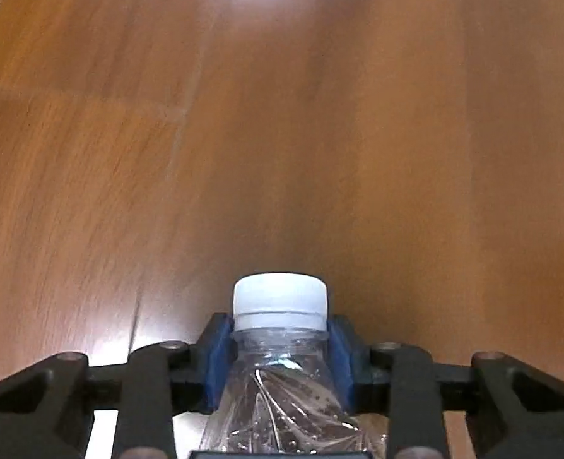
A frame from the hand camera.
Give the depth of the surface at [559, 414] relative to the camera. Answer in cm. Around 6.6 cm
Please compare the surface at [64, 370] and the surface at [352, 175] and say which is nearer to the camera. The surface at [64, 370]
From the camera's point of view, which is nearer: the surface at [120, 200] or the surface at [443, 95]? The surface at [120, 200]
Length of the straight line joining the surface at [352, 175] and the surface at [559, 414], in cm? Around 18.1 cm
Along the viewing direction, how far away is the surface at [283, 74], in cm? Around 25.2 cm
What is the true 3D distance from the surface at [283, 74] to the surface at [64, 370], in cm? Around 20.7 cm
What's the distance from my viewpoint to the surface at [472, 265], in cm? Around 22.9 cm
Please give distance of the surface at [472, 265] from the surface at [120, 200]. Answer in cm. Around 18.1 cm
